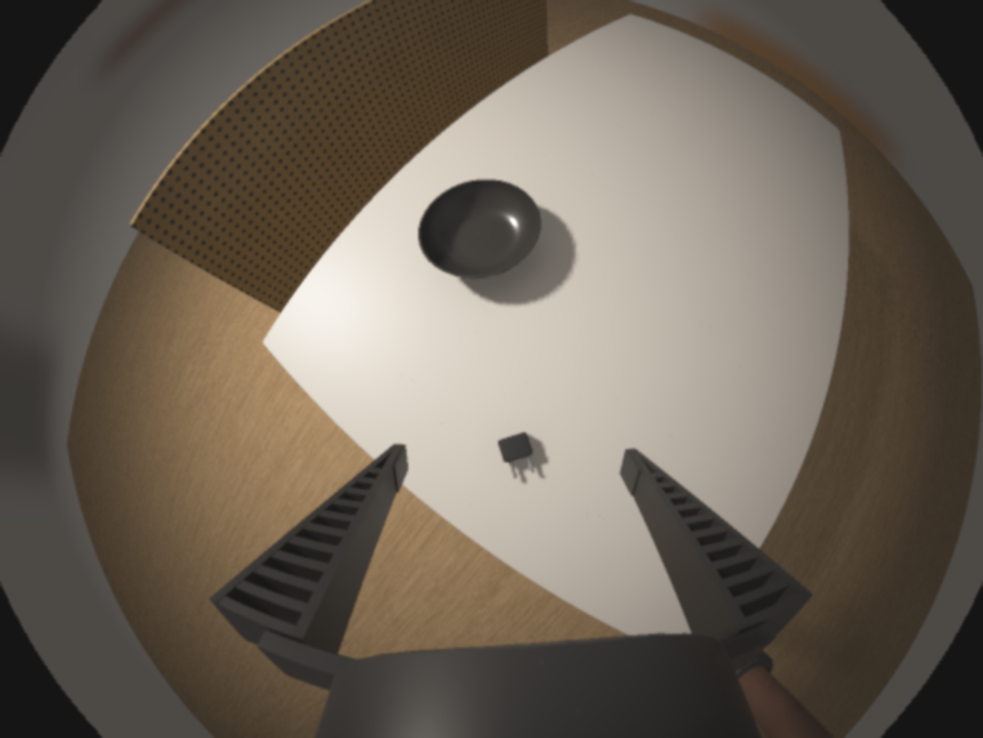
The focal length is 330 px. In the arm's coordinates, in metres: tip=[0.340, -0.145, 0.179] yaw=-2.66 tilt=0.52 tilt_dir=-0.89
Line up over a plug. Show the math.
Plug: pixel (516, 451)
Going straight down, the gripper lands at: (525, 447)
Error right in the picture ≈ -0.009 m
Error up in the picture ≈ -0.004 m
Picture right, in the arm's axes = (cos(yaw), sin(yaw)) = (cos(-2.66), sin(-2.66)) = (-0.886, -0.463)
Picture up, in the arm's axes = (-sin(yaw), cos(yaw)) = (0.463, -0.886)
Move = error right × picture right + error up × picture up = -0.009 × (-0.886, -0.463) + (-0.004) × (0.463, -0.886) = (0.006, 0.008) m
Goal = tip + move = (0.340, -0.145) + (0.006, 0.008) = (0.346, -0.137) m
Distance to move = √(0.006² + 0.008²) = 0.010 m
Already lined up (within 0.02 m)? 0.010 < 0.02, so yes
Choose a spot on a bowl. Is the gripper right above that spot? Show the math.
Bowl: pixel (479, 228)
Going straight down, the gripper lands at: (525, 447)
Error right in the picture ≈ -0.060 m
Error up in the picture ≈ 0.266 m
Picture right, in the arm's axes = (cos(yaw), sin(yaw)) = (cos(-2.66), sin(-2.66)) = (-0.886, -0.463)
Picture up, in the arm's axes = (-sin(yaw), cos(yaw)) = (0.463, -0.886)
Move = error right × picture right + error up × picture up = -0.060 × (-0.886, -0.463) + 0.266 × (0.463, -0.886) = (0.176, -0.208) m
Goal = tip + move = (0.340, -0.145) + (0.176, -0.208) = (0.516, -0.353) m
Distance to move = √(0.176² + (-0.208)²) = 0.272 m
Lined up (within 0.02 m)? 0.272 ≥ 0.02, so no
